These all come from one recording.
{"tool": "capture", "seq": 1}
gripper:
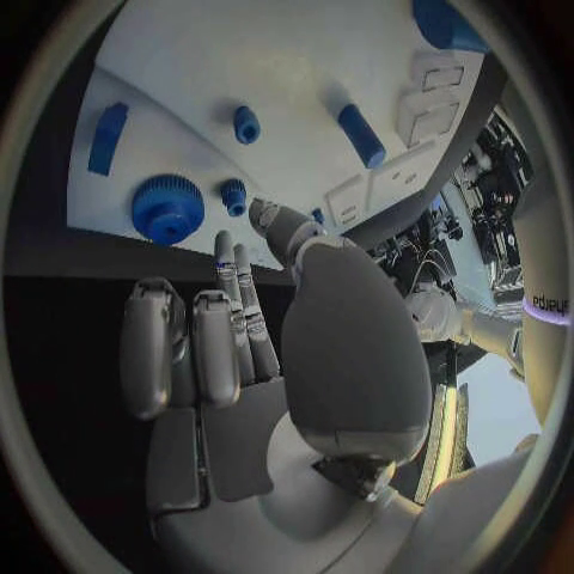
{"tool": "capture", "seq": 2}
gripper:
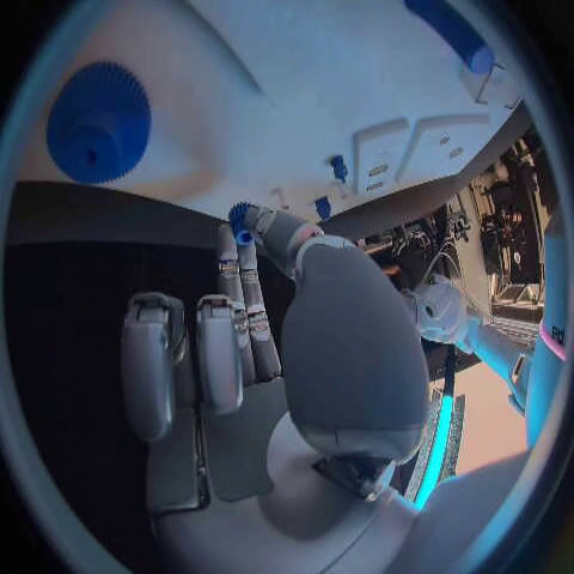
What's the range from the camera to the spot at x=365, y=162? ~13.6 cm
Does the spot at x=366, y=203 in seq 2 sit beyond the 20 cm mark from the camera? yes
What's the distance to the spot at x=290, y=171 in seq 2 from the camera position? ~14.4 cm
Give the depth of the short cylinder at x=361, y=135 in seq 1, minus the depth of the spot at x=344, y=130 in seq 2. -2.3 cm
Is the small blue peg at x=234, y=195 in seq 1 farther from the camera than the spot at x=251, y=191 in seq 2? no
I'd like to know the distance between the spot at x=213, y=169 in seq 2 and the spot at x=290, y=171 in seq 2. ~7.3 cm
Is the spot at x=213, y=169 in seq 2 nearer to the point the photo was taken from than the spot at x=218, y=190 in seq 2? yes
